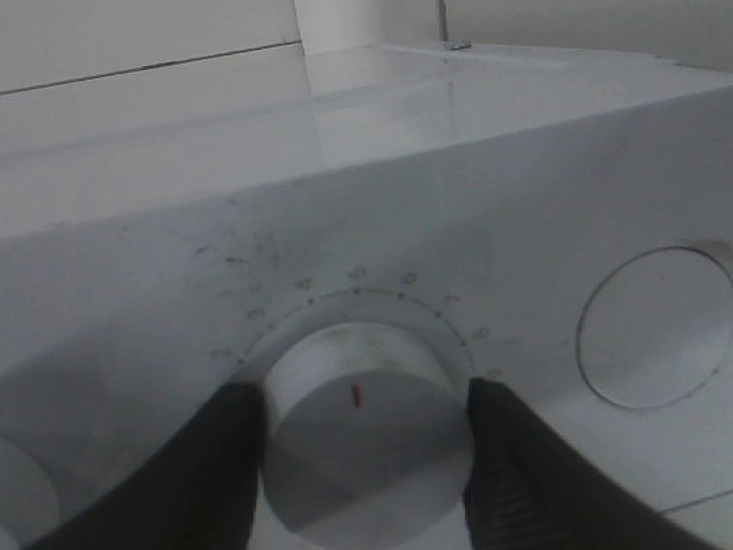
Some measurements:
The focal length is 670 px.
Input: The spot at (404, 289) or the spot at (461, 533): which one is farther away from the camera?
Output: spot at (461, 533)
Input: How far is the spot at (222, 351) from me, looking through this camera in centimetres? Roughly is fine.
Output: 12
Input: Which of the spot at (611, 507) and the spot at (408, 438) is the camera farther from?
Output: spot at (408, 438)
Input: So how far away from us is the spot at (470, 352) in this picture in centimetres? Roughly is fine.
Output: 13
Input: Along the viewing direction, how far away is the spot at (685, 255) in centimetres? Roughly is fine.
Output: 13
